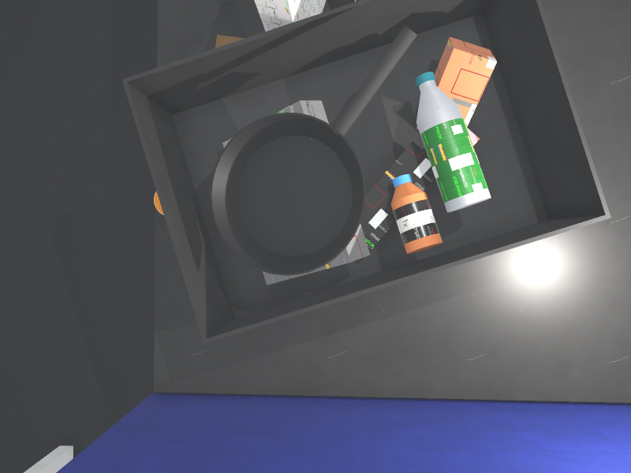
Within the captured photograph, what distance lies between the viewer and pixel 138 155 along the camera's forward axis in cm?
189.3

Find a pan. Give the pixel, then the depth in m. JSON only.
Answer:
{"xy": [295, 184], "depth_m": 0.868}

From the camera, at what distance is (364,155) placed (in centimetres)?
101.7

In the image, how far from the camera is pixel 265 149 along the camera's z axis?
0.880 metres

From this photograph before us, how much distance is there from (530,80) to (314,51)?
1.147 feet

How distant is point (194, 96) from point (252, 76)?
0.348ft

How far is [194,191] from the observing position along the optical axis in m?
1.019

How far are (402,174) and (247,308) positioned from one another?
14.48 inches

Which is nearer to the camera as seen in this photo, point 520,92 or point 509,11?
point 509,11

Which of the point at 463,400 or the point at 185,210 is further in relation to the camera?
the point at 463,400

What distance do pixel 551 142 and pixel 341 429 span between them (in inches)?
21.86

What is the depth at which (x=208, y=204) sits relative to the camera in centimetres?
102.9

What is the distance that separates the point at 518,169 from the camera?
1005 millimetres

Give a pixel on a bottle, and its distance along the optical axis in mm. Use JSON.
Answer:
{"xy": [414, 216], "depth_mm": 866}

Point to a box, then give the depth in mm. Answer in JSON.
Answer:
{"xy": [385, 190], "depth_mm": 930}

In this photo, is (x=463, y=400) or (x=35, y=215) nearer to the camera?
(x=463, y=400)

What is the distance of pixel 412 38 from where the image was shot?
29.89 inches

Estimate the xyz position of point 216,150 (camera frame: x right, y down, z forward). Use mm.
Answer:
(-180, -157, 1028)

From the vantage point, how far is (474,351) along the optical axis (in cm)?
101.1

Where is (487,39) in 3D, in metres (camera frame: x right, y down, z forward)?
(0.308, -0.353, 1.008)
